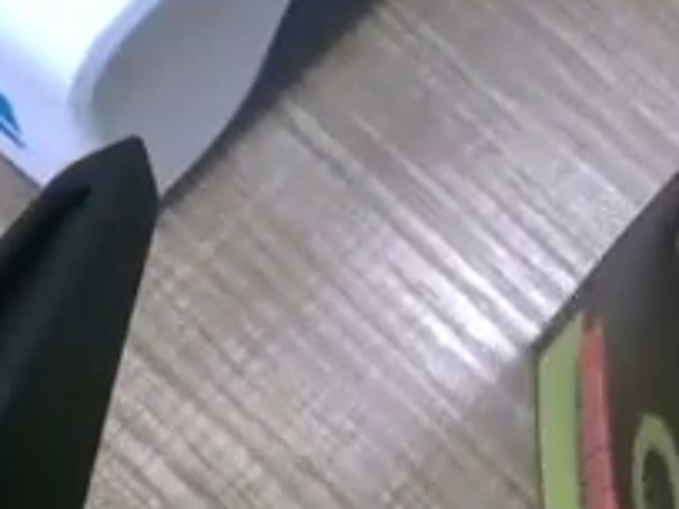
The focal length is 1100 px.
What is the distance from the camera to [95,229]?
0.106 m

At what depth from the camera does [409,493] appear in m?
0.157

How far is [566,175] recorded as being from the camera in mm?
170

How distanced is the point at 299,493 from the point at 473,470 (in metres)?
0.025

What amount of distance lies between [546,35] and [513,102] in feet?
0.045

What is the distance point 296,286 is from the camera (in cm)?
16.4

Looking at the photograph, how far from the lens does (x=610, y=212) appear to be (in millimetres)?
169

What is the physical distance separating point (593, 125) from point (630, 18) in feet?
0.069

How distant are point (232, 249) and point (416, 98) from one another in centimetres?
3.7

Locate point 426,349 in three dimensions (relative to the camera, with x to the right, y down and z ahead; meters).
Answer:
(0.013, 0.014, 0.162)

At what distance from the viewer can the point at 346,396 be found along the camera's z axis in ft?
0.525

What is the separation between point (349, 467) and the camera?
0.157m

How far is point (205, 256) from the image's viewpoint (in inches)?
6.48

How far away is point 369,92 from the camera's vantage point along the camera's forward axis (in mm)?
172

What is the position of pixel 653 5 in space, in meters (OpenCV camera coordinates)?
(0.053, -0.042, 0.179)

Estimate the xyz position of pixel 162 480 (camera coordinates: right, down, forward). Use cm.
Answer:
(-2.4, 3.1, 15.7)
